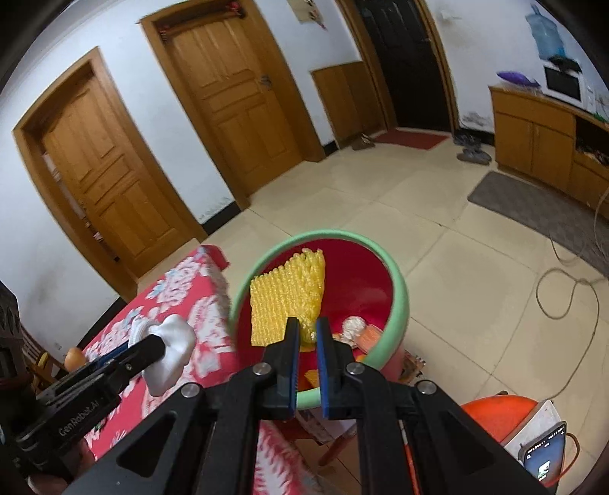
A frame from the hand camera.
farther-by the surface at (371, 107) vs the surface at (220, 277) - 1.64 metres
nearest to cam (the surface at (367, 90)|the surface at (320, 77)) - the surface at (320, 77)
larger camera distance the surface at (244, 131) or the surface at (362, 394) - the surface at (244, 131)
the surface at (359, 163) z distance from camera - 1.79 metres
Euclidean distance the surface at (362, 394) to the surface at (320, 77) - 2.40 metres
